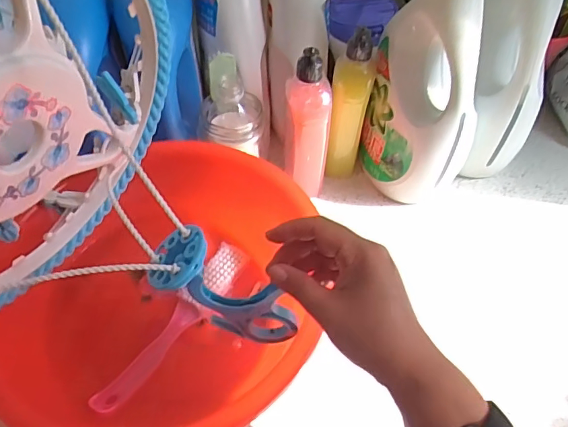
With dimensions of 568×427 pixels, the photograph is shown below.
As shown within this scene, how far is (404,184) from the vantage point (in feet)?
2.031

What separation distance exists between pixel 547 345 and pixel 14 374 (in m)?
0.551

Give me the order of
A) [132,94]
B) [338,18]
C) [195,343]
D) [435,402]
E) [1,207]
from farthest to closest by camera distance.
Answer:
[338,18] → [195,343] → [132,94] → [1,207] → [435,402]

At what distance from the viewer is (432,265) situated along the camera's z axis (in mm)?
624

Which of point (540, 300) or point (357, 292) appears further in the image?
point (540, 300)

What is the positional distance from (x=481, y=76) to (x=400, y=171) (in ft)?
0.507

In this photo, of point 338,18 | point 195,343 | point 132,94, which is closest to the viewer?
point 132,94

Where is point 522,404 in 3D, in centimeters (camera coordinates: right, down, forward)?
(25.7, 20.6, 51.1)

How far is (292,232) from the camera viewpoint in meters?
0.345

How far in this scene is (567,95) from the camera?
72.5 cm

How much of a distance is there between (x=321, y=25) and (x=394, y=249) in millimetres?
309

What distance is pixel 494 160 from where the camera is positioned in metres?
0.642

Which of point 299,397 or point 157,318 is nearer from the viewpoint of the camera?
point 157,318

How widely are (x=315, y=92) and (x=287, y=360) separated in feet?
1.008

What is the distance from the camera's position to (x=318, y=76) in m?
0.532

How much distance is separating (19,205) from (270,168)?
0.249m

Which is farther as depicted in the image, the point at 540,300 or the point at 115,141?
the point at 540,300

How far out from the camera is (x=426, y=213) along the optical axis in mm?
635

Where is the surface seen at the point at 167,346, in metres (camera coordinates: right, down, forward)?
(-0.126, 0.144, 0.512)

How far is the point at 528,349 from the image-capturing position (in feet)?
1.786

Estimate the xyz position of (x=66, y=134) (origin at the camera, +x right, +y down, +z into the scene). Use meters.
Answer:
(-0.175, -0.064, 0.377)

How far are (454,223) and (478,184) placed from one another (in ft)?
0.295

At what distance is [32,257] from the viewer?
17.70 inches
